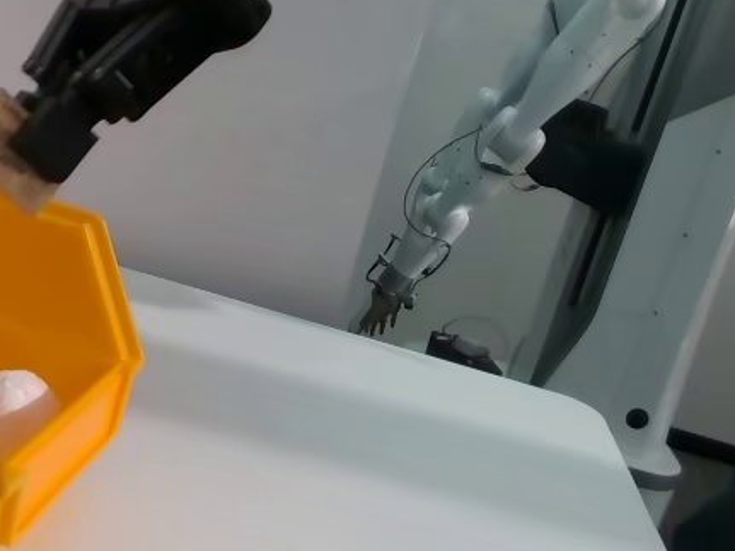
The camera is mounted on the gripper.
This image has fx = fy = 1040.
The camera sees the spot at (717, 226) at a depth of 1.98 metres.
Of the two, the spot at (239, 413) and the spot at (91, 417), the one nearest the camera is the spot at (91, 417).
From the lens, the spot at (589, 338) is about 2.07 metres away.
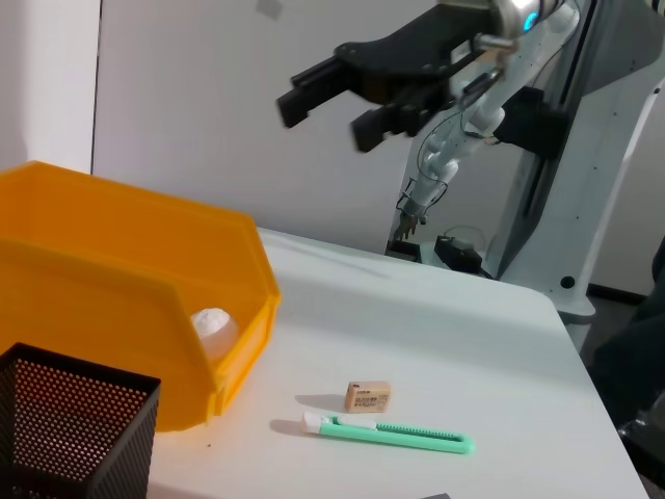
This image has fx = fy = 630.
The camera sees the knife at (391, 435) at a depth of 0.45 metres.
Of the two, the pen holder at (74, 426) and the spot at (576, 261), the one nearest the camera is the pen holder at (74, 426).
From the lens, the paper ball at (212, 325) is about 0.47 metres away.
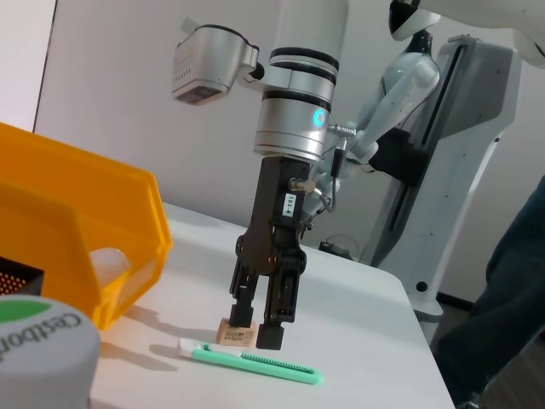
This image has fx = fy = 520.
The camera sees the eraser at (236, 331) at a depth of 0.46 metres.
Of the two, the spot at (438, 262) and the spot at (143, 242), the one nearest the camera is the spot at (143, 242).
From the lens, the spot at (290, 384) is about 0.44 metres away.
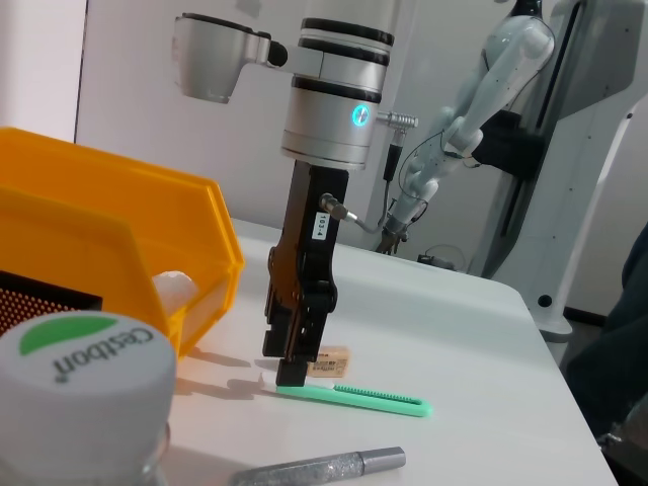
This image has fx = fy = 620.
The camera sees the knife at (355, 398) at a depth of 0.44 metres.
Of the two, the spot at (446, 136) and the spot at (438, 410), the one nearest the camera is the spot at (438, 410).
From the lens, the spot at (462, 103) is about 2.03 metres away.
